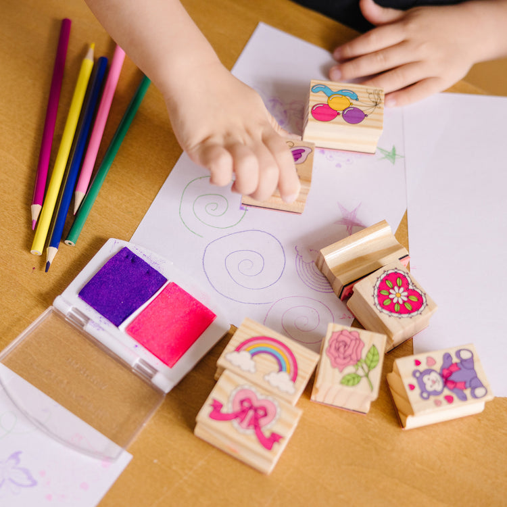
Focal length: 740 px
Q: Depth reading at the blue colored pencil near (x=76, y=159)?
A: 42.3 centimetres
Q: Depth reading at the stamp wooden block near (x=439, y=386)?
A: 37.1 centimetres
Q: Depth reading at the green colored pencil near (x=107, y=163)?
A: 42.6 centimetres
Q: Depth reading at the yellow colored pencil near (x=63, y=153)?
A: 42.4 centimetres
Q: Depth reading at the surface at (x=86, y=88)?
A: 44.9 centimetres
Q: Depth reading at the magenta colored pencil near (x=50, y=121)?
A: 43.4 centimetres
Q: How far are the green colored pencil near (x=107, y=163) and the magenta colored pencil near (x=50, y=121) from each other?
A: 4.4 centimetres
